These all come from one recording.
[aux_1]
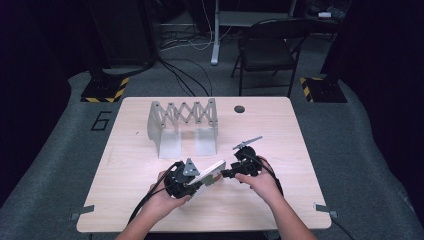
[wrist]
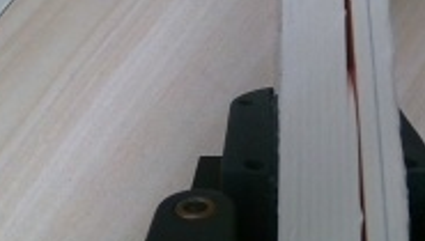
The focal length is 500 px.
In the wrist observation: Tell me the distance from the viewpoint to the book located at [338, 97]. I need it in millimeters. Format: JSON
{"result_mm": 78}

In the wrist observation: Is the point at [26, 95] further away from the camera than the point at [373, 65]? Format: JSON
{"result": true}

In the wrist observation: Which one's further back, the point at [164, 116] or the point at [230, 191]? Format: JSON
{"result": "point at [164, 116]"}

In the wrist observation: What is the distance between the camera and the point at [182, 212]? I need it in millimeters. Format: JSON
{"result_mm": 76}

